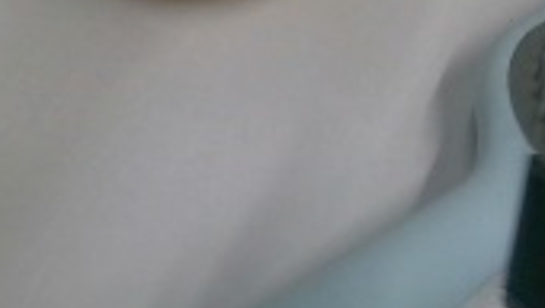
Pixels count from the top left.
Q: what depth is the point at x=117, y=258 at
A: 16.4 cm, roughly.
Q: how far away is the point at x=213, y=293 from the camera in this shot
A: About 16.4 cm from the camera.
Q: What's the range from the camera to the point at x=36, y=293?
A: Maybe 15.6 cm.
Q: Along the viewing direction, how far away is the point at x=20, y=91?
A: 18.1 cm from the camera.
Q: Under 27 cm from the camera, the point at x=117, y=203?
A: yes
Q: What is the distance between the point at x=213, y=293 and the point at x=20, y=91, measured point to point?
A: Approximately 7.6 cm.
